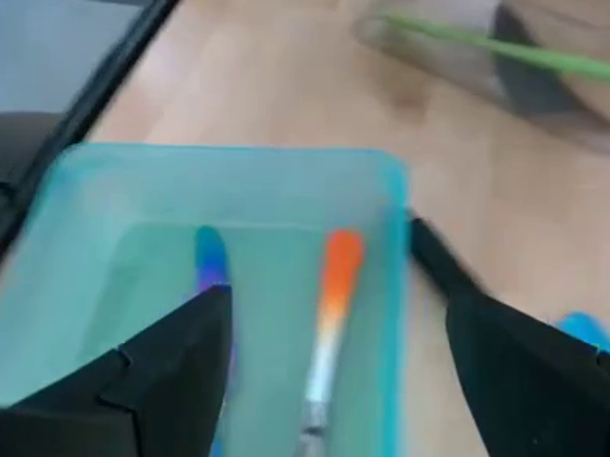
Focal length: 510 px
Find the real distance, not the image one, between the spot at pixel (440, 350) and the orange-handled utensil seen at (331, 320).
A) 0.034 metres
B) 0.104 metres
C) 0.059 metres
C
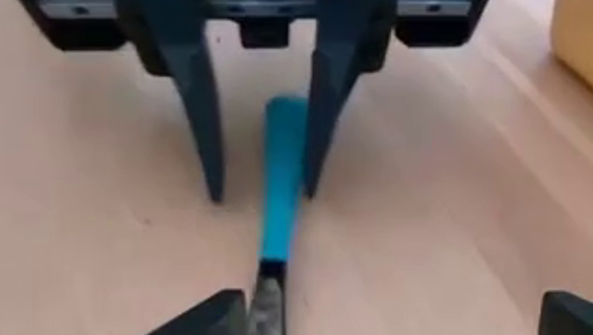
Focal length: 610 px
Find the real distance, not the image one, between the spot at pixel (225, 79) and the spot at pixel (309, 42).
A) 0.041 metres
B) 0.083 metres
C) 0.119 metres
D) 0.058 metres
D
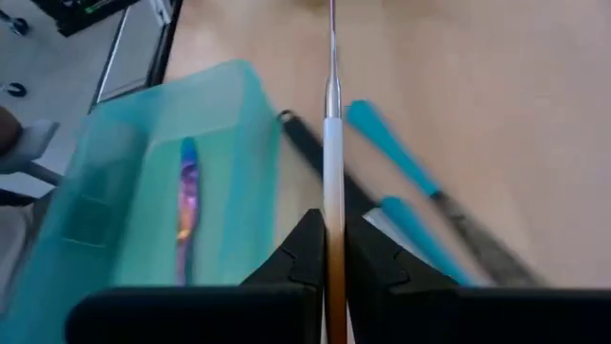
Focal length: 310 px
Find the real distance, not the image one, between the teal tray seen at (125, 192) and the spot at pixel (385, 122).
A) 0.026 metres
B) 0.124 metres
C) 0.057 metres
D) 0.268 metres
D
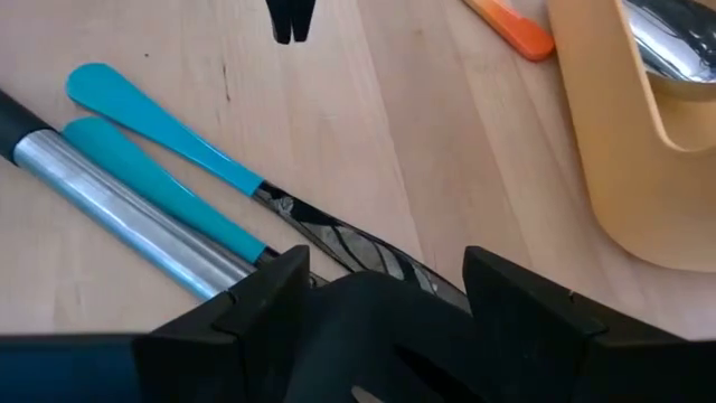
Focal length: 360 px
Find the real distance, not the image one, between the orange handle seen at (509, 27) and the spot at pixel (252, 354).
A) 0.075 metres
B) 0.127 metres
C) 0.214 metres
C
